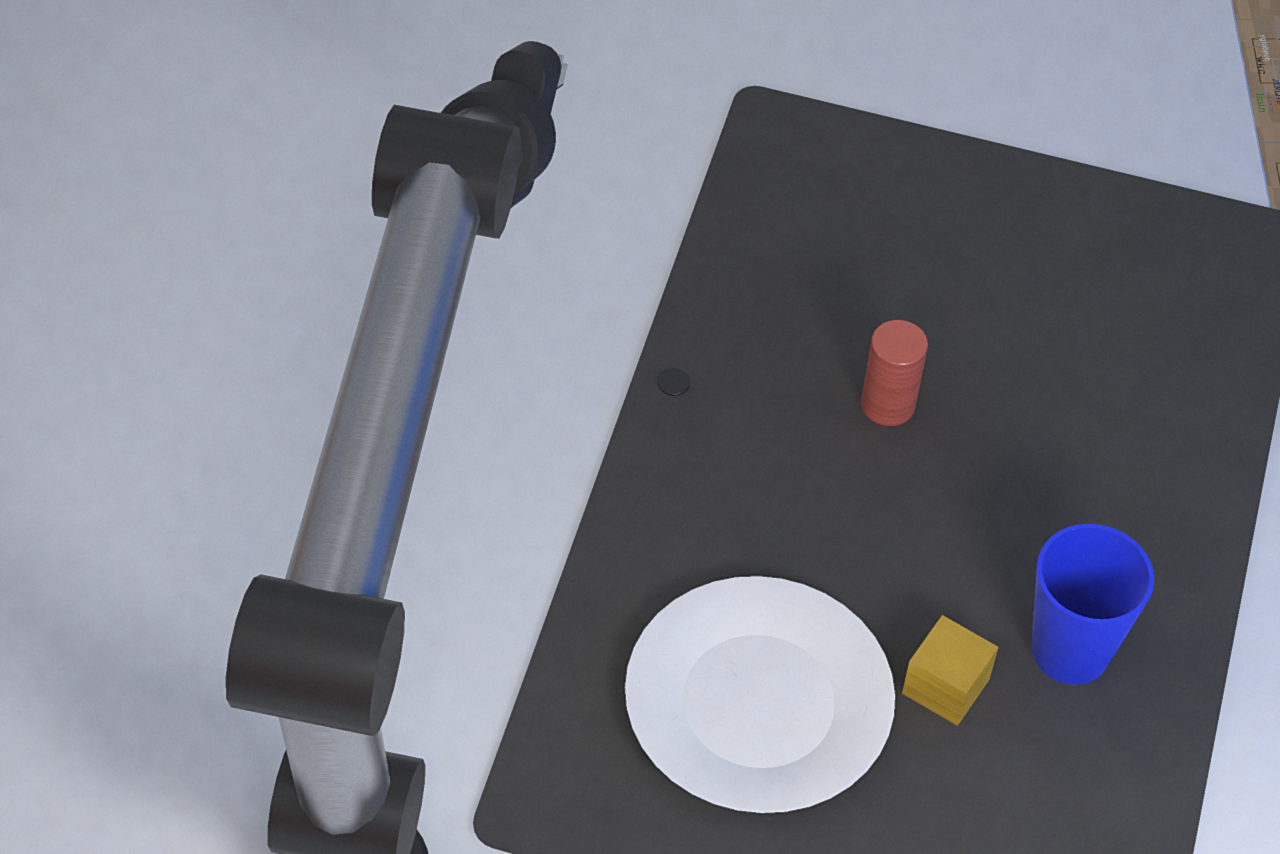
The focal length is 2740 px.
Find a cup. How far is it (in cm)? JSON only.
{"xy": [1088, 588], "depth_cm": 178.2}
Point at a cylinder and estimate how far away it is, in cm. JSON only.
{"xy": [894, 372], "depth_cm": 184.3}
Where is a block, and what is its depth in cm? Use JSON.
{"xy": [949, 670], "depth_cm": 173.6}
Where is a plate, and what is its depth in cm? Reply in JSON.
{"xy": [760, 694], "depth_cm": 176.4}
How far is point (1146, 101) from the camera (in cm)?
208.0
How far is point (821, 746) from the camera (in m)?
1.743
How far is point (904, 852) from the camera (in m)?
1.708
